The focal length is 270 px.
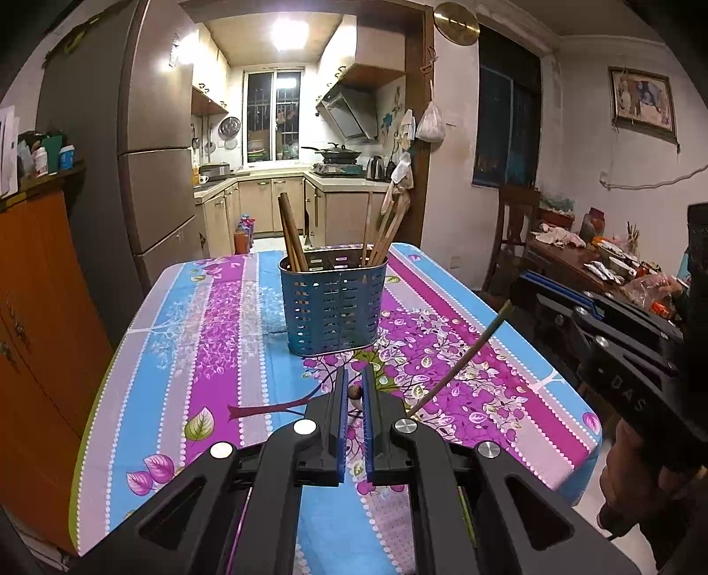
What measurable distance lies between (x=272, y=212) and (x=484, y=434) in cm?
322.2

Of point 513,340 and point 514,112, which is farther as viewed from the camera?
point 514,112

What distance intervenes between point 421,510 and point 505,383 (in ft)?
1.31

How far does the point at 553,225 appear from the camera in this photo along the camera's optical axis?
1.65 meters

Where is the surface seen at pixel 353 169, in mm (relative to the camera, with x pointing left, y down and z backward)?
(-6, -1140, -2159)

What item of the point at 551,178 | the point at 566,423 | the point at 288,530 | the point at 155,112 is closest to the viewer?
the point at 288,530

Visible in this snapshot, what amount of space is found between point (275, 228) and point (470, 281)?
232.9cm

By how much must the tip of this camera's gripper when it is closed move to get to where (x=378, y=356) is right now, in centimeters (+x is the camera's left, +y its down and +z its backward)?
(-4.0, 5.2, -29.1)

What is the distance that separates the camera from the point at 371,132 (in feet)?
6.78

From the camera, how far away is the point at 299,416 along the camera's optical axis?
31.9 centimetres

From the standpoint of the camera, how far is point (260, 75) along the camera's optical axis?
2.48 meters

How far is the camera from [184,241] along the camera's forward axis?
1042 millimetres

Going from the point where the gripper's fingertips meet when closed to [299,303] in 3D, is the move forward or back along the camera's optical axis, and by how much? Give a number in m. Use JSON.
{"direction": "forward", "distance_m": 0.236}

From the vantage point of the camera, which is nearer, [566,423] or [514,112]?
[566,423]

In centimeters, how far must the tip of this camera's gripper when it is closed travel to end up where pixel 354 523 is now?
20.1

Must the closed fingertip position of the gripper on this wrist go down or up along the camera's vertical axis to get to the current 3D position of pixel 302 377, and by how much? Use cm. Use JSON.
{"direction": "down", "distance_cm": 7.5}

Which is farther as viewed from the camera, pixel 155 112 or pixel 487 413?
pixel 155 112

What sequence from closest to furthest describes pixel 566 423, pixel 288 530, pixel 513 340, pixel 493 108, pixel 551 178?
pixel 288 530 → pixel 566 423 → pixel 513 340 → pixel 493 108 → pixel 551 178

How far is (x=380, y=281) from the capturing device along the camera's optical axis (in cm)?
38.7

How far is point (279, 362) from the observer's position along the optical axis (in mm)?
399

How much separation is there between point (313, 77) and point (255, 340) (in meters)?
3.71

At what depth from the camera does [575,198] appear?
154.2 cm

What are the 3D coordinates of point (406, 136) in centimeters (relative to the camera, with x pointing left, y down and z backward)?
(-33.0, -102.1, -144.4)

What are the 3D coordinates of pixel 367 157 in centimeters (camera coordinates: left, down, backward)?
(-12.8, -132.4, -225.7)

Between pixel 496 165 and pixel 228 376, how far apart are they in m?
2.12

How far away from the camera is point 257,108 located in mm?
2754

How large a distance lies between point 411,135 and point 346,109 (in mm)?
1112
